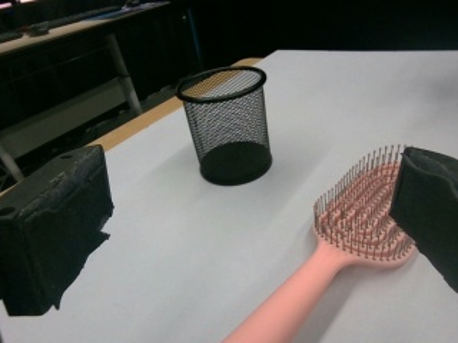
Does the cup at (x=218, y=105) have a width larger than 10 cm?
no
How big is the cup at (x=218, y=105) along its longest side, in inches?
5.0 in, roughly.
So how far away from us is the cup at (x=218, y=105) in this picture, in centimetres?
That's 27.6 cm.
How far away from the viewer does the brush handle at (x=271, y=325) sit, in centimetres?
Approximately 17.2 cm.
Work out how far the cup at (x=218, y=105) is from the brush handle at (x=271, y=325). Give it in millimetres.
181 mm or so.
